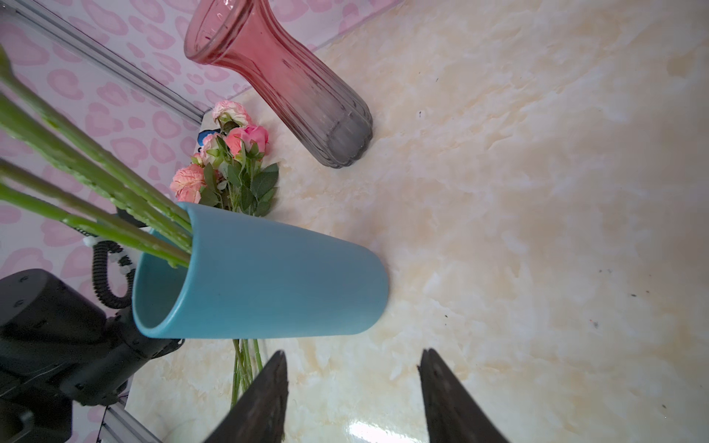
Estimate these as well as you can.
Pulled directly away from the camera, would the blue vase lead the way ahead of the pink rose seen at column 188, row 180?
no
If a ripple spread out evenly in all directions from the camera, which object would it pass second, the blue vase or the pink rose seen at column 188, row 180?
the pink rose
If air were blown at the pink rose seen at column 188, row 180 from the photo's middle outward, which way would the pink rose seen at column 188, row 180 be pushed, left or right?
left
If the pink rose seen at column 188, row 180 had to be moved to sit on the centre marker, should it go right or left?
right
